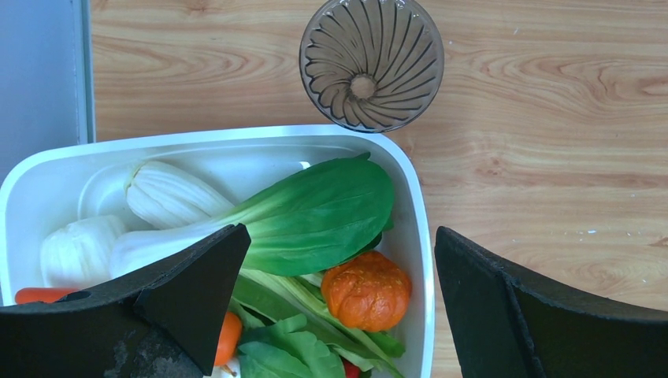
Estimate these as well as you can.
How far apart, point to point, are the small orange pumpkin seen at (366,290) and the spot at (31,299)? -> around 26.0 cm
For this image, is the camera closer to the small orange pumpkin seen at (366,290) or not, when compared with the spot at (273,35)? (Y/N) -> Y
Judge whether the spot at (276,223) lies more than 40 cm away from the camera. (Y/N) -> N
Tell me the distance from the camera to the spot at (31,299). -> around 25.9 cm
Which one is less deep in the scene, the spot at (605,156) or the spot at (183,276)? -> the spot at (183,276)
